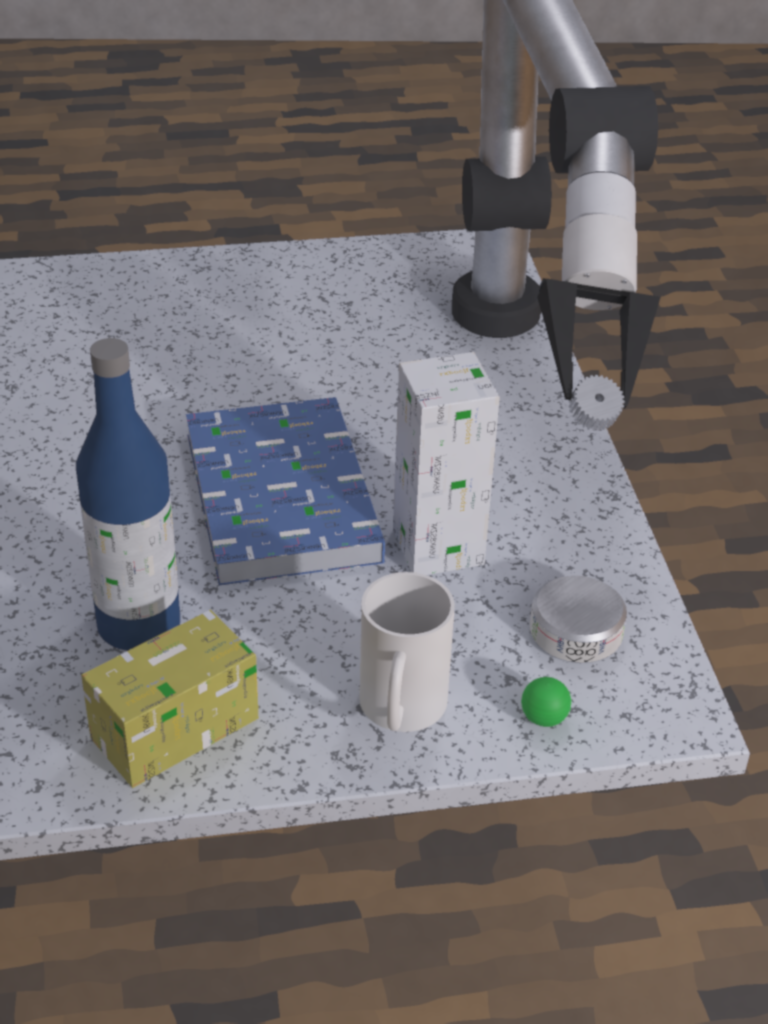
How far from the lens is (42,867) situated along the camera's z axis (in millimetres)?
2153

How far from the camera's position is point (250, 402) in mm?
1683

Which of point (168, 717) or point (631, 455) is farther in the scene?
point (631, 455)

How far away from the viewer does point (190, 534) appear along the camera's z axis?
1.52 meters

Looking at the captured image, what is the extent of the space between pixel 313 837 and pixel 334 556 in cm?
83.7

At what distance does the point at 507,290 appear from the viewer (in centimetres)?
176.8

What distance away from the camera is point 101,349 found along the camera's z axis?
4.040ft

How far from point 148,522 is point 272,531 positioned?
19.7 cm

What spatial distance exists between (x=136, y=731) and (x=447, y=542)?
36.7 cm

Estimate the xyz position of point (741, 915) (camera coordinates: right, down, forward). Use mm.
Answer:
(484, 546, 2122)

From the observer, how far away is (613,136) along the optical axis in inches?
56.42

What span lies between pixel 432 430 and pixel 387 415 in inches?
12.04

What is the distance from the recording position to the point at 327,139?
3.77m

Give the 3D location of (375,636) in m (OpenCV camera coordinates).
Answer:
(-0.007, 0.101, 1.276)

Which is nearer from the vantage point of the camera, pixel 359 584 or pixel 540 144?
pixel 359 584

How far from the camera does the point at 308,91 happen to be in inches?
155.81

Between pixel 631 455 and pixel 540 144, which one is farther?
pixel 540 144
